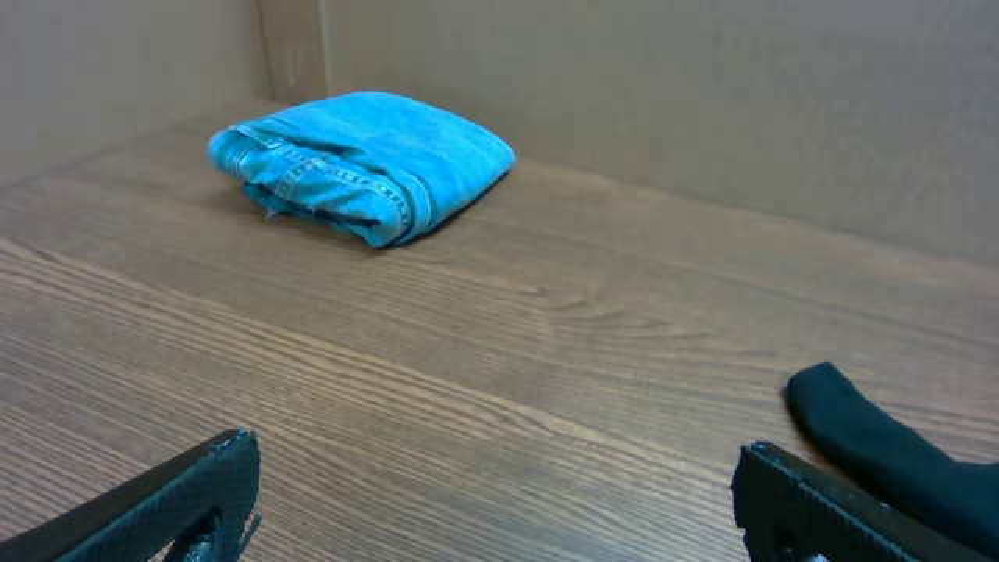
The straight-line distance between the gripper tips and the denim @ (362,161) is 0.378 metres.
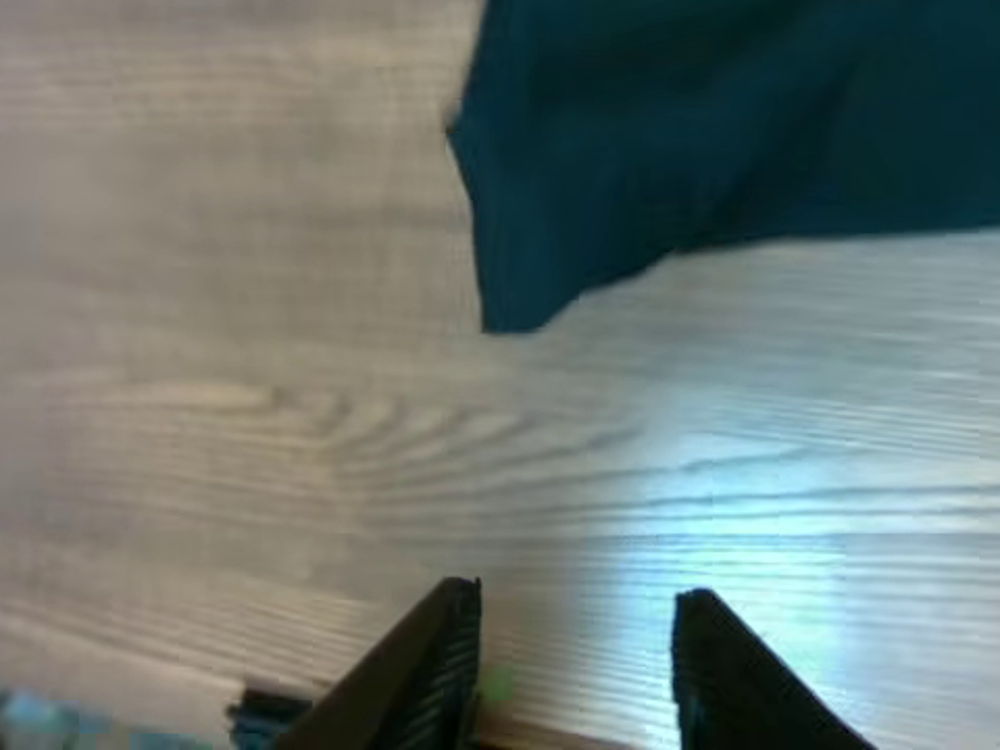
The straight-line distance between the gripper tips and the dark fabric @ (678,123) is 0.192 metres.
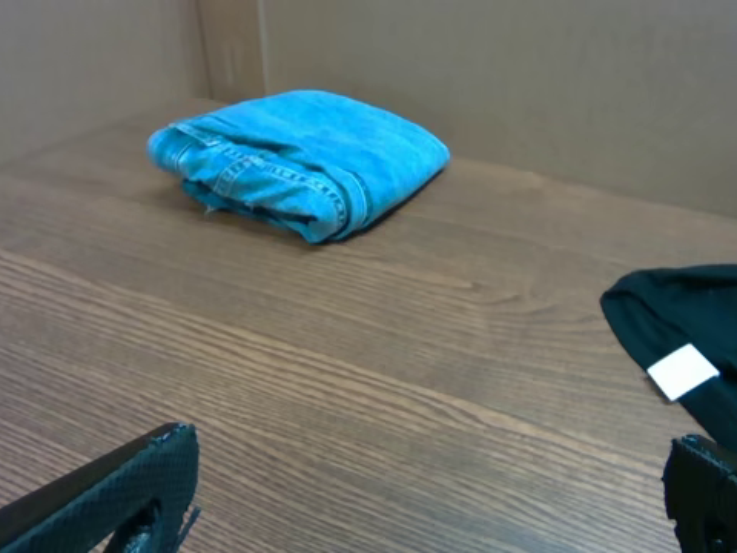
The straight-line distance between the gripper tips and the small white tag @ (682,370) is 0.295 metres.
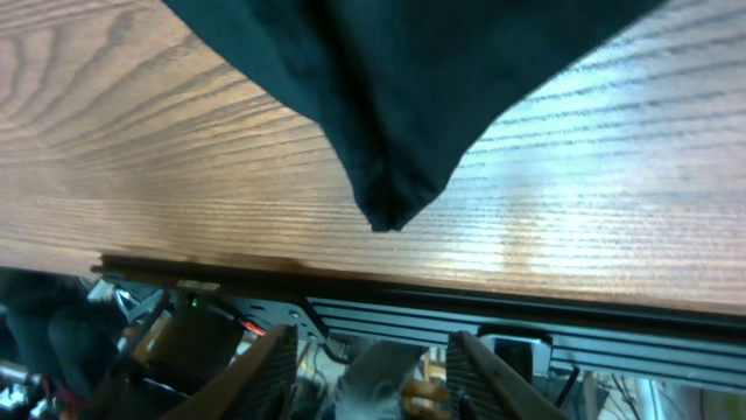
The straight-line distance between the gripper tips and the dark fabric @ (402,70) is 0.103 metres.
